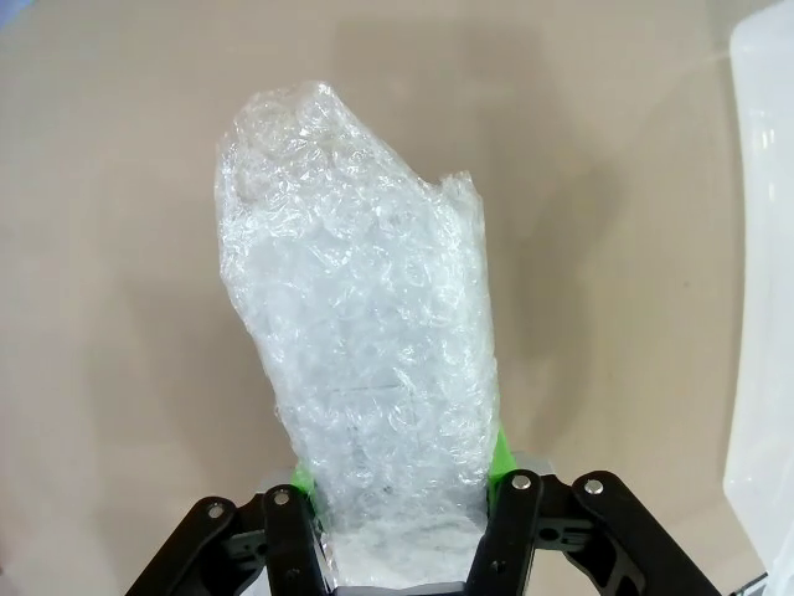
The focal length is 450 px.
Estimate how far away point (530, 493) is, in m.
0.098
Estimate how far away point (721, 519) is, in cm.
25.3
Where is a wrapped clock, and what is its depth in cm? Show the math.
Pixel: (360, 322)
Edge pixels: (255, 343), (491, 324)
Size in pixels = sqrt((491 - 255)**2 + (343 - 324)**2) = 237 px
Physical size ~ 5.9 cm
Depth = focal length * physical size / size in pixels = 450 * 5.9 / 237 = 11.2 cm
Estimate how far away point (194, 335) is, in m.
0.183
